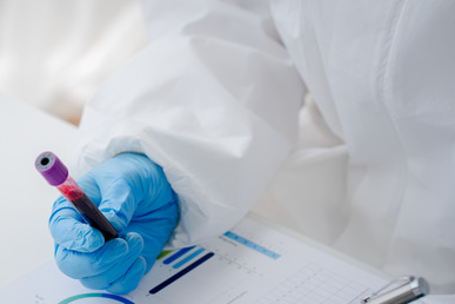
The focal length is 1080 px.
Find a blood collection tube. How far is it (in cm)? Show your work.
Pixel: (73, 192)
Edges: (39, 154), (113, 238)
Size in the image = sqrt((113 - 39)^2 + (238 - 154)^2) = 112 px
Physical size ≈ 6.8 cm
Depth = focal length * physical size / size in the image = 1080 * 6.8 / 112 = 65.6 cm
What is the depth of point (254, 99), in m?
0.840
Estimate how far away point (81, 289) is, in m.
0.716
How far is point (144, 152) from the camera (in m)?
0.776
